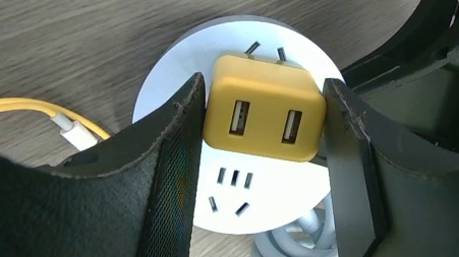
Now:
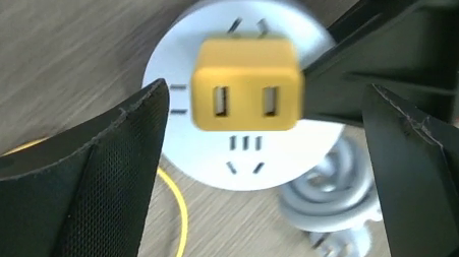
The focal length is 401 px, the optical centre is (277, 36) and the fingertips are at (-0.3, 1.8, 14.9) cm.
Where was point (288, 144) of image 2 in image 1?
[280, 186]
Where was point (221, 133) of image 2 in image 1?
[227, 154]
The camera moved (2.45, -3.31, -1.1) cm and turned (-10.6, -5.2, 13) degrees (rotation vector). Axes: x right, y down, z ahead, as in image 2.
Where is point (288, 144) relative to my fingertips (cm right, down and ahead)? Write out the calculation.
In image 1: (280, 186)
Lens distortion: small
Corrected for the turn = (280, 186) rotated by (10.6, 5.2, -13) degrees = (339, 99)
Disparity in x = 339 - 288 = 51 px
Pixels from centre = 339 - 277 = 62 px
Depth = (focal length * move right - pixels from centre * move ahead) / disparity = (401 * 2.45 - 62 * (-1.1)) / 51 = (982.45 - (-68.2)) / 51 = 1050.65 / 51 = 20.6 cm
Right of the camera = (x - centre x) * depth / focal length = (288 - 277) * 20.6 / 401 = 0.6 cm
Down from the camera = (y - centre y) * depth / focal length = (144 - 36) * 20.6 / 401 = 5.5 cm
Offset = (right, down, depth) - fingertips = (0.6, 5.5, 20.6) - (-0.3, 1.8, 14.9) = (0.9, 3.7, 5.7) cm
Between the fingers? no
